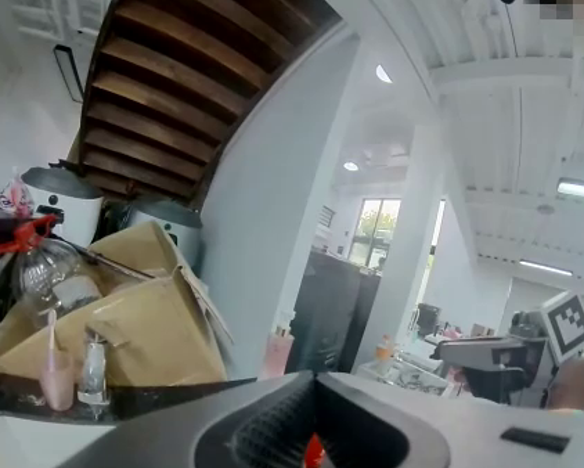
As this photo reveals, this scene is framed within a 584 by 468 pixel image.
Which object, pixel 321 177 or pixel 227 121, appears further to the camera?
pixel 227 121

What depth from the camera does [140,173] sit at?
6.383 feet

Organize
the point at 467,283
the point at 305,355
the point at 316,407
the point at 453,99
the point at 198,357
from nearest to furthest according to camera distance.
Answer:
the point at 316,407
the point at 198,357
the point at 305,355
the point at 453,99
the point at 467,283

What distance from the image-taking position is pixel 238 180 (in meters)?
1.754

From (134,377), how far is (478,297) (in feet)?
22.435

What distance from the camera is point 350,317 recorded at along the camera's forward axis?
4.345 feet

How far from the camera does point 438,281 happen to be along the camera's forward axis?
13.812 feet

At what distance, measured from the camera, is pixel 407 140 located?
1.795 m

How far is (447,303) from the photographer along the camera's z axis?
4.181 meters

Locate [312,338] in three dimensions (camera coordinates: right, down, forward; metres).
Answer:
(0.108, 0.594, 1.082)

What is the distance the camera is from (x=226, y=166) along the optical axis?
7.338 ft

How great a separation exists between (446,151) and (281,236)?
1580mm

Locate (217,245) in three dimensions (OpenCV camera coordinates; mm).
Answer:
(-609, 86, 1686)

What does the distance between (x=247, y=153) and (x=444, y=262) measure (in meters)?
4.911

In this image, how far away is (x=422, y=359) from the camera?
1228 mm

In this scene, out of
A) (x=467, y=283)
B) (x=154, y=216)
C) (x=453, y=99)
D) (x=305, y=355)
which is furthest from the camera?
(x=467, y=283)

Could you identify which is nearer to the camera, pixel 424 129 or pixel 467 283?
pixel 424 129

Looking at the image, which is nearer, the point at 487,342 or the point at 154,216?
the point at 487,342

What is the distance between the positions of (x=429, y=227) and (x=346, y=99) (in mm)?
1002

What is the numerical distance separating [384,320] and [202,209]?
89.59 inches

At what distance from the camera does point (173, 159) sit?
77.90 inches

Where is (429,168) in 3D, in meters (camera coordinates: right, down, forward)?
(1.046, -0.550, 1.421)

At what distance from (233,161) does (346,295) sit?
1709 millimetres
